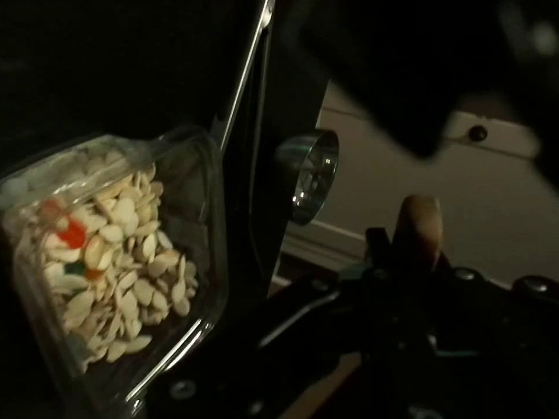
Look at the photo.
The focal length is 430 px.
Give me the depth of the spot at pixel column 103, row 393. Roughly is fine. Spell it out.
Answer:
Thirty-four centimetres.
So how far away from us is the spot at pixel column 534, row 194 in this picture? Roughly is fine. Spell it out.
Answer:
One hundred sixty-six centimetres.
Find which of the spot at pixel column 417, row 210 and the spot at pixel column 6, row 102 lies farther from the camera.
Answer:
The spot at pixel column 6, row 102.
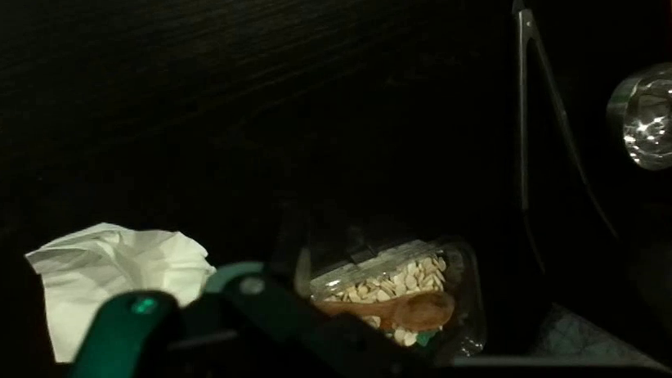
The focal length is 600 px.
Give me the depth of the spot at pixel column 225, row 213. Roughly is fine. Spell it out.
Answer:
Fifty-six centimetres.
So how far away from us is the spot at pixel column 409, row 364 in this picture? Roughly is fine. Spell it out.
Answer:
Nine centimetres.
